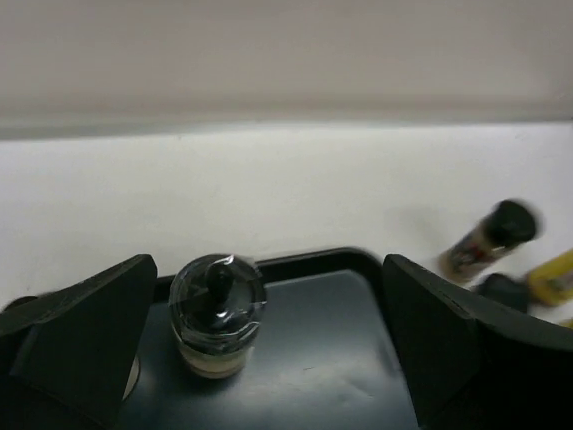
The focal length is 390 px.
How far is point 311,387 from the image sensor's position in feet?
1.08

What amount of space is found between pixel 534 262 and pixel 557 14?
0.28m

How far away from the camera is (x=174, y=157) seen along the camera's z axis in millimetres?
435

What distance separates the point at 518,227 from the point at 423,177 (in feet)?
0.55

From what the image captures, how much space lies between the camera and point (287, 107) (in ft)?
1.65

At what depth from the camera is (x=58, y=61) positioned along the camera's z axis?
0.38 m

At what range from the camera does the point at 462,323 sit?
85mm

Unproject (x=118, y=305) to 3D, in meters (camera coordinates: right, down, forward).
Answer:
(-0.051, 0.027, 0.117)

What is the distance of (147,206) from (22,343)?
33.7 centimetres

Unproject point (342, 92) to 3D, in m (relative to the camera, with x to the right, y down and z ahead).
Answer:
(0.071, -0.155, 0.497)

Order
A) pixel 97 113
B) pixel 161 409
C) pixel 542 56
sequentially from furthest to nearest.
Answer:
pixel 542 56 > pixel 97 113 > pixel 161 409

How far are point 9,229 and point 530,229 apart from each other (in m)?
0.47

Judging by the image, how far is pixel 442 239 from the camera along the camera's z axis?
17.20 inches

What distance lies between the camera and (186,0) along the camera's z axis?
35.3 centimetres

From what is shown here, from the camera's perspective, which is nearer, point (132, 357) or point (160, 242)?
point (132, 357)

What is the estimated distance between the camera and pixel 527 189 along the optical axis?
0.50 meters

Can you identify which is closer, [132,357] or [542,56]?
[132,357]

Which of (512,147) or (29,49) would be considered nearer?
(29,49)

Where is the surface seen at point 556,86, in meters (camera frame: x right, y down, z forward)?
(0.386, -0.184, 0.561)

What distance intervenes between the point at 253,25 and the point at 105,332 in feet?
1.17

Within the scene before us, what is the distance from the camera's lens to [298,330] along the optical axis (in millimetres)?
354

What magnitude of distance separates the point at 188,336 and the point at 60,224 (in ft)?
0.72

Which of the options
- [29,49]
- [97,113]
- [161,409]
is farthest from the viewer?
[97,113]
